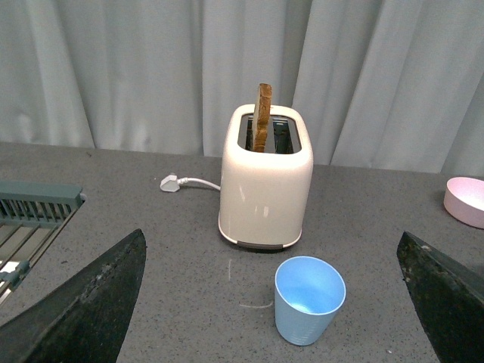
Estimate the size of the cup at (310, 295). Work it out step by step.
Physical span ≈ 9.8 cm
Edge pixels: (310, 256), (310, 343)
Span in pixels = 343 - 256 = 87 px
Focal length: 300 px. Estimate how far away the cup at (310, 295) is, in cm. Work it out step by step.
Depth = focal length · physical span / span in pixels = 300 · 9.8 / 87 = 33.8 cm
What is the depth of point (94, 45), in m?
0.616
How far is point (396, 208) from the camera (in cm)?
59.4
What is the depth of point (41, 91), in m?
0.673
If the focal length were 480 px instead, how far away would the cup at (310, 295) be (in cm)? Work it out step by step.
Depth = focal length · physical span / span in pixels = 480 · 9.8 / 87 = 54.1 cm
